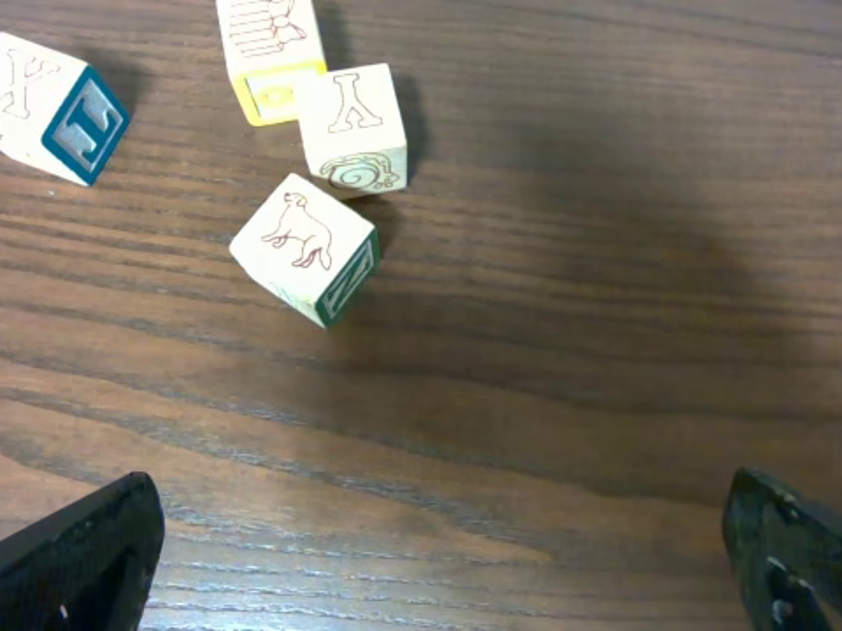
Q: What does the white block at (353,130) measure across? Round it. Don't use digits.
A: Three centimetres
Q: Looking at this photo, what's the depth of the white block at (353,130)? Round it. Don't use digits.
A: Seventeen centimetres
